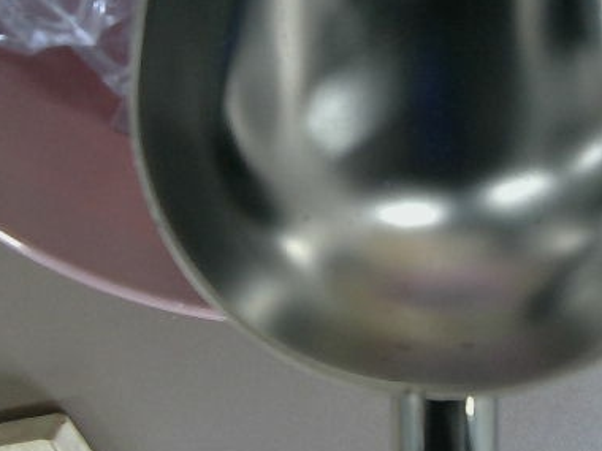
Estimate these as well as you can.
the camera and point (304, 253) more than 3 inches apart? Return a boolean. True
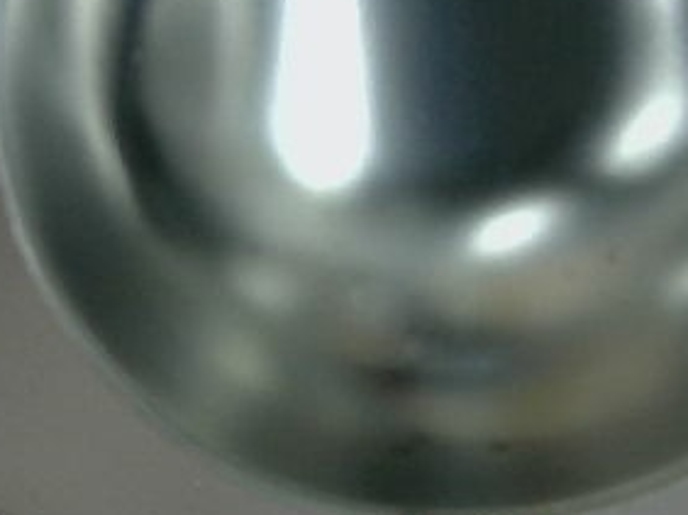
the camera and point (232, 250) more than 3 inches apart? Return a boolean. True
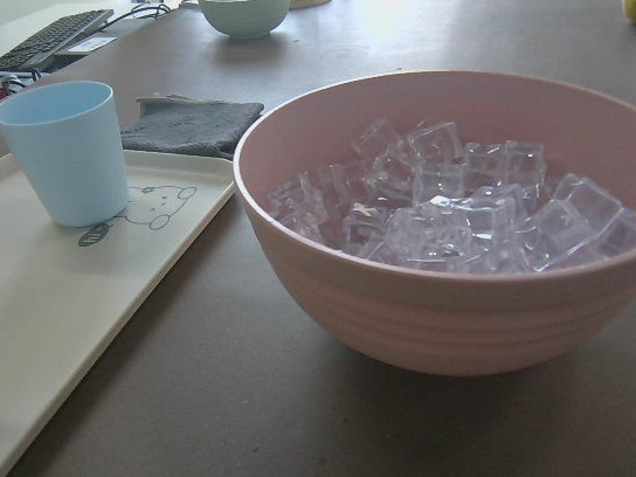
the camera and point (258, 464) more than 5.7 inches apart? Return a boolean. True
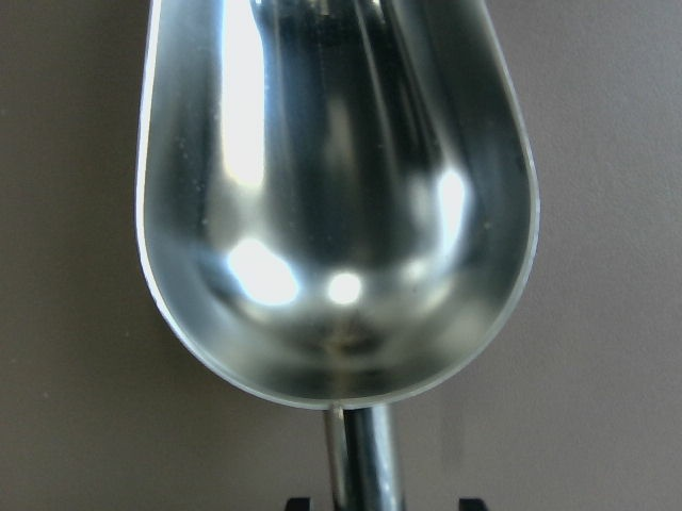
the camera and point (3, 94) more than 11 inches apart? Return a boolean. False
